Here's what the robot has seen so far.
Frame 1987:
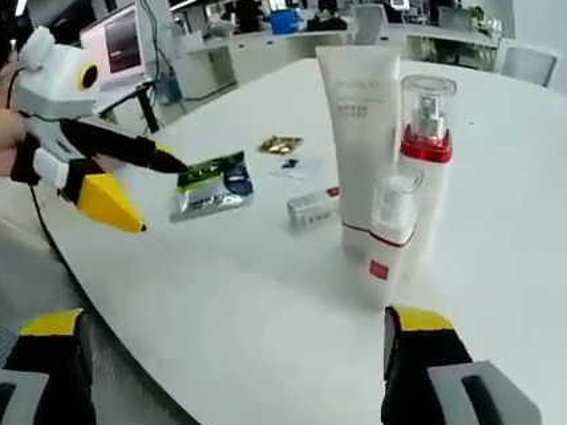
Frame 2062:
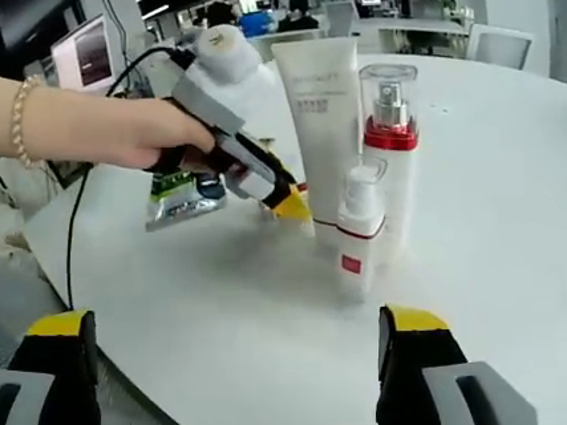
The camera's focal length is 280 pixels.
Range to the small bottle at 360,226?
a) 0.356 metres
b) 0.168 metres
b
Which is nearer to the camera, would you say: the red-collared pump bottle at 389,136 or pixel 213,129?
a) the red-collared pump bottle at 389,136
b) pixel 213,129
a
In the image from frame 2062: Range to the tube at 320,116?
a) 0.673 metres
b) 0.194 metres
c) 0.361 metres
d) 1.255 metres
b
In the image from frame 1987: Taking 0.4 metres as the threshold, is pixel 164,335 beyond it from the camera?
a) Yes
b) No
b
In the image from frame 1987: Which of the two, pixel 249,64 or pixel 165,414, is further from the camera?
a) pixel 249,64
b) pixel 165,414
a
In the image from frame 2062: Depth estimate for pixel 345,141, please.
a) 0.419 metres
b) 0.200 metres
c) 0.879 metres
b
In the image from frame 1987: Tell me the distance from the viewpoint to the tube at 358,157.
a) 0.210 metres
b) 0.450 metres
a
